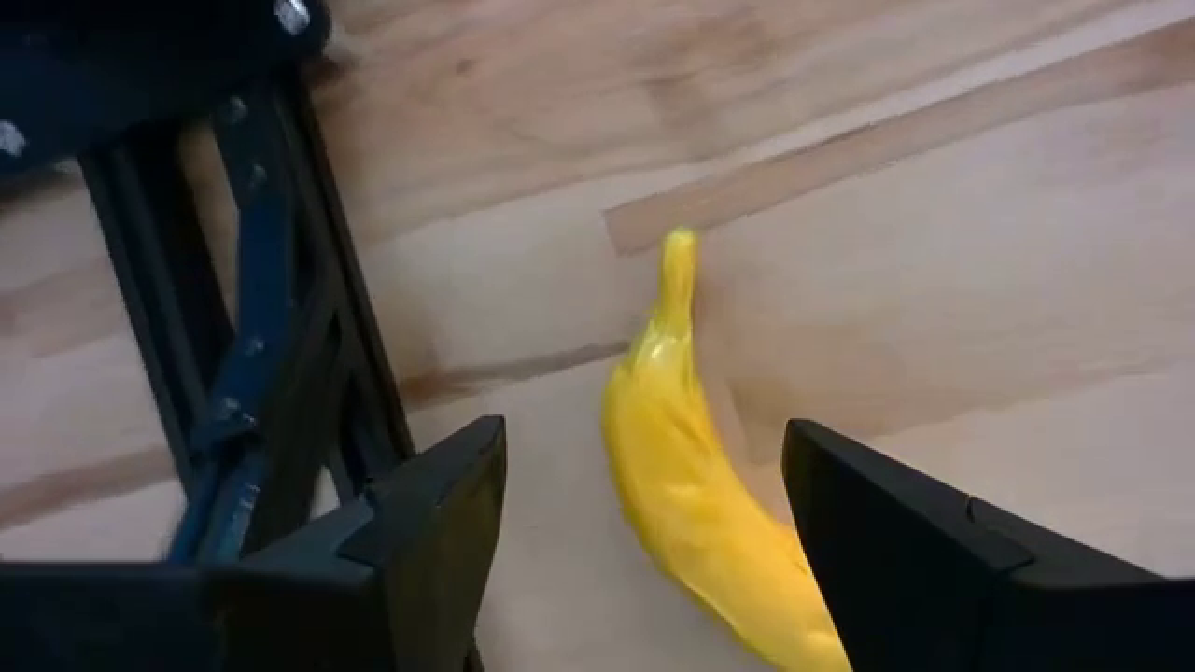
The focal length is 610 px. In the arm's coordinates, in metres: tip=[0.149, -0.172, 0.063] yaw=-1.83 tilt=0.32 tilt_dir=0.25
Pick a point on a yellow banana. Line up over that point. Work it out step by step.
Yellow banana: at (706, 501)
Going straight down, the gripper lands at: (672, 400)
Error right in the image ≈ 0.009 m
Error up in the image ≈ -0.026 m
Image right, in the arm's axes = (cos(yaw), sin(yaw)) = (cos(-1.83), sin(-1.83)) = (-0.256, -0.967)
Image up, in the arm's axes = (-sin(yaw), cos(yaw)) = (0.967, -0.256)
Move = error right · image right + error up · image up = 0.009 · (-0.256, -0.967) + (-0.026) · (0.967, -0.256) = (-0.027, -0.002) m
Target = tip + move = (0.149, -0.172) + (-0.027, -0.002) = (0.122, -0.174) m
Distance to move = √((-0.027)² + (-0.002)²) = 0.027 m
Lined up before the move (within 0.02 m)? 0.027 ≥ 0.02, so no
